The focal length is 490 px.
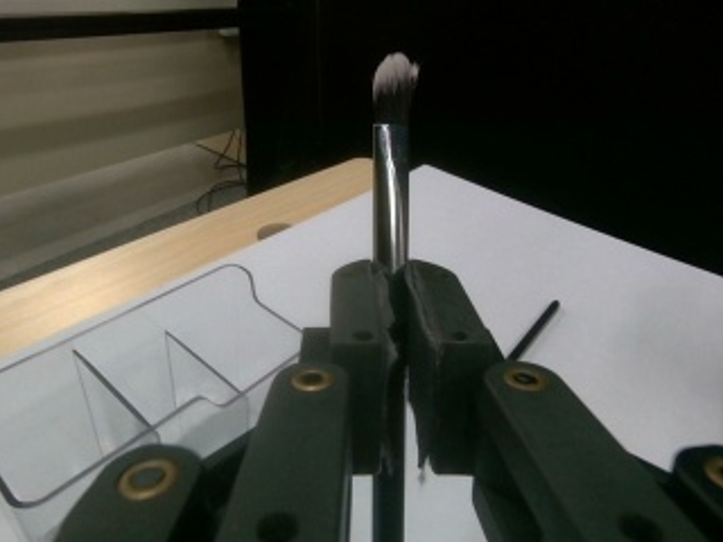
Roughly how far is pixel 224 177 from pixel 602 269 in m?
1.790

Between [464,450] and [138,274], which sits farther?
[138,274]

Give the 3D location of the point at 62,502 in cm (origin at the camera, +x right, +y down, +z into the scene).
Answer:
(-9.0, 7.0, 14.3)

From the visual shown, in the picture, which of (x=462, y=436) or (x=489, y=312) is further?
(x=489, y=312)

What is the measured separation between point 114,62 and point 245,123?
16.39 inches

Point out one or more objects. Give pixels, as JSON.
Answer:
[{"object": "held brush", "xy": [389, 193]}]

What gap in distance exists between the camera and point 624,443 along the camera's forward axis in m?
0.315

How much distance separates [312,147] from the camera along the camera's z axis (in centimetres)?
158.1

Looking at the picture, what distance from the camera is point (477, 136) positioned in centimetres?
118.5

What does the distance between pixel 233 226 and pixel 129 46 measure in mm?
1182

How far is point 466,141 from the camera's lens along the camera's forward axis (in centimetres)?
120.7

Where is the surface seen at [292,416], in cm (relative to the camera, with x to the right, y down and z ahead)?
(-0.9, 1.9, 6.3)

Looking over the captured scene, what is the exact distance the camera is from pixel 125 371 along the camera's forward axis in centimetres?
21.7

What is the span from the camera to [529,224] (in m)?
0.546

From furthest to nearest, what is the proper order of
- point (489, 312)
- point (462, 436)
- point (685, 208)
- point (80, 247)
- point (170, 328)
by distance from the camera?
1. point (80, 247)
2. point (685, 208)
3. point (489, 312)
4. point (170, 328)
5. point (462, 436)

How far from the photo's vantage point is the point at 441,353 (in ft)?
0.258

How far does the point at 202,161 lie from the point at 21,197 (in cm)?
68.9

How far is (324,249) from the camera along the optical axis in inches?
17.93
